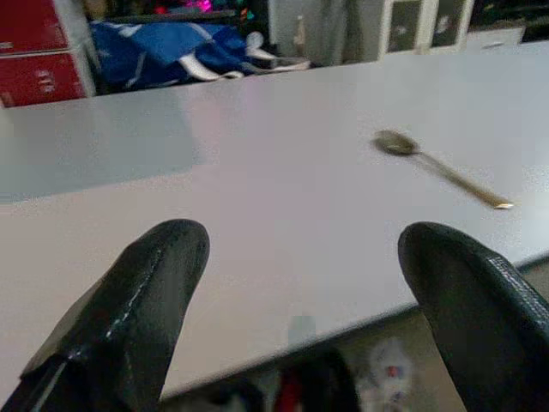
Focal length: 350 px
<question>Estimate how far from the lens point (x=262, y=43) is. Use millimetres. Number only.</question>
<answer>1045</answer>
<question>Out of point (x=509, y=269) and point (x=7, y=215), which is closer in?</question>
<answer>point (x=509, y=269)</answer>
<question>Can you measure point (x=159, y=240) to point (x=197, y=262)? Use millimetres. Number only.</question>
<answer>22</answer>
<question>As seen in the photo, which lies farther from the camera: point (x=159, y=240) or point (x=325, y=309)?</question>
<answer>point (x=325, y=309)</answer>
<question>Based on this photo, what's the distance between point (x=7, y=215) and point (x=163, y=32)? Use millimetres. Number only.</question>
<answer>633</answer>
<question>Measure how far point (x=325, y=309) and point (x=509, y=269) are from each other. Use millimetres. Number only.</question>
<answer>152</answer>
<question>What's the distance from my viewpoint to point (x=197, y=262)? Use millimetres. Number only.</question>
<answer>99</answer>
